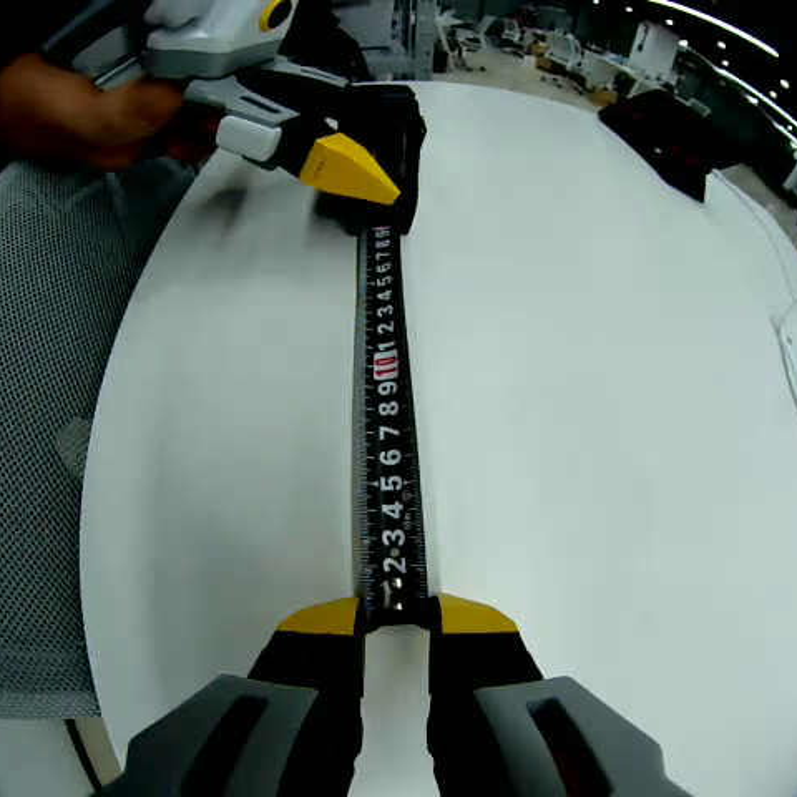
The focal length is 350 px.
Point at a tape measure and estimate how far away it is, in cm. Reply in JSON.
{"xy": [391, 543], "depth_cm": 11.2}
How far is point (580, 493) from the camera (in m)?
0.14
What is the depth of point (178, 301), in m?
0.18
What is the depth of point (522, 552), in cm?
13.2
